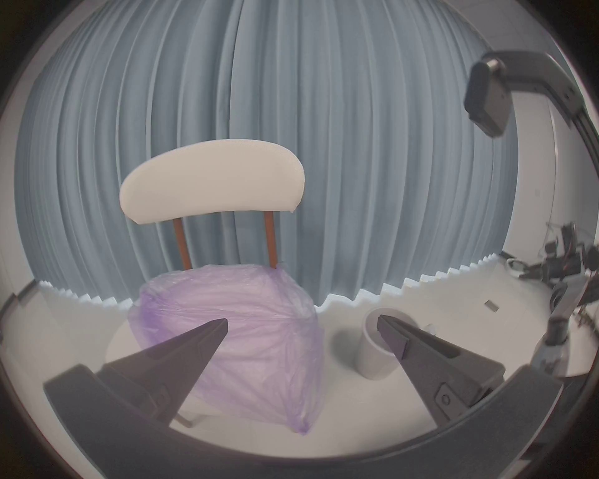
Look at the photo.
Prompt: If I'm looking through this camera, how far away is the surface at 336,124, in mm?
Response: Approximately 575 mm.

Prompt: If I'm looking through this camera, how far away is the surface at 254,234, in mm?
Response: Approximately 653 mm.

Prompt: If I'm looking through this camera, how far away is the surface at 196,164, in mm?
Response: Approximately 358 mm.

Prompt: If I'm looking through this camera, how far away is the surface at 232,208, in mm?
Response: Approximately 410 mm.

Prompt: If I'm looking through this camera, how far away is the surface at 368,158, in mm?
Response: Approximately 632 mm.

